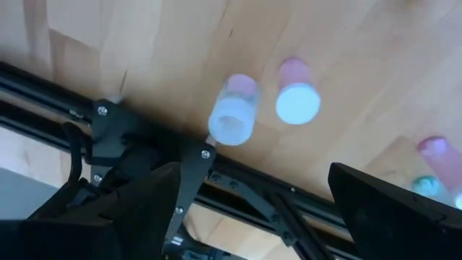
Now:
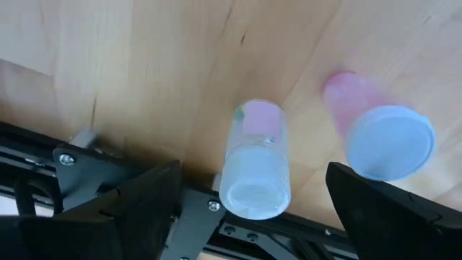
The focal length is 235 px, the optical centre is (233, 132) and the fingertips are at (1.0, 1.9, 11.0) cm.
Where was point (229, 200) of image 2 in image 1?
[215, 126]
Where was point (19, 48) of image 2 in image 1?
[81, 30]
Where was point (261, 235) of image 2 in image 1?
[241, 184]
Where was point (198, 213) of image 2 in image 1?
[193, 160]
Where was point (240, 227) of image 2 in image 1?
[224, 175]
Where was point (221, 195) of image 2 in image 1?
[209, 124]
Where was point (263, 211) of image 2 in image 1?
[235, 138]
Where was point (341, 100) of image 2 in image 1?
[286, 77]
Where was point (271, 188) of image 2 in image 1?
[240, 120]
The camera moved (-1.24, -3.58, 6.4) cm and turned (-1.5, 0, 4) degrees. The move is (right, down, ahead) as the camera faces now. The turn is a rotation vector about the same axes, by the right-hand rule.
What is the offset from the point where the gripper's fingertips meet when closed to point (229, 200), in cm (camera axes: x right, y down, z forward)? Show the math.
Same point in image 1: (215, 126)
Lens distortion: small
Without the rotation = (215, 126) rotated by (1.5, 0, -4) degrees = (214, 121)
Parallax in y = 121 - 200 = -79 px
Pixels from centre = 121 - 132 = -11 px
Depth = (focal length * move down - pixels from centre * move ahead) / parallax = (235 * (-3.58) - (-11) * 6.4) / (-79) = (-841.3 - (-70.4)) / (-79) = -770.9 / (-79) = 9.8 cm
Right of the camera = (x - centre x) * depth / focal length = (229 - 233) * 9.8 / 235 = -0.2 cm
Down from the camera = (y - centre y) * depth / focal length = (200 - 132) * 9.8 / 235 = 2.8 cm
From the fingertips = (right, down, depth) - fingertips = (-0.2, 2.8, 9.8) - (1.0, 1.9, 11.0) = (-1.2, 0.9, -1.2) cm
Is that point where the fingertips would close? yes
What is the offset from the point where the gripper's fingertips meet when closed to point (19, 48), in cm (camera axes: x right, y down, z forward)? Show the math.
Same point in image 1: (81, 30)
Lens distortion: small
Without the rotation = (81, 30) rotated by (1.5, 0, -4) degrees = (72, 34)
Parallax in x = 72 - 19 = 53 px
Pixels from centre = 72 - 233 = -161 px
Depth = (focal length * move right - pixels from centre * move ahead) / parallax = (235 * (-1.24) - (-161) * 6.4) / 53 = (-291.4 - (-1030.4)) / 53 = 739 / 53 = 13.9 cm
Right of the camera = (x - centre x) * depth / focal length = (19 - 233) * 13.9 / 235 = -12.7 cm
Down from the camera = (y - centre y) * depth / focal length = (48 - 132) * 13.9 / 235 = -5.0 cm
From the fingertips = (right, down, depth) - fingertips = (-12.7, -5.0, 13.9) - (1.0, 1.9, 11.0) = (-13.7, -6.9, 2.9) cm
Is that point where the fingertips would close? no
